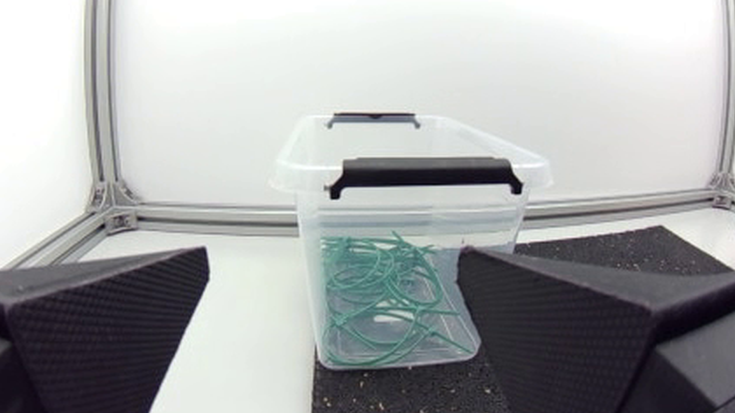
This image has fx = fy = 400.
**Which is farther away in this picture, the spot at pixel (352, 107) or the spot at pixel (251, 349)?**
the spot at pixel (352, 107)

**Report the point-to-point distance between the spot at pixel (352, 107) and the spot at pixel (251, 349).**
approx. 39.1 centimetres

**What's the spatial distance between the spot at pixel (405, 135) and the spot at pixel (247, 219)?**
approx. 27.5 centimetres

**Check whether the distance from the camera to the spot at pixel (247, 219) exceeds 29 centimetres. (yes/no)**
yes

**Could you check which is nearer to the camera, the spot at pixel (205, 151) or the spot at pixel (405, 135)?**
the spot at pixel (405, 135)

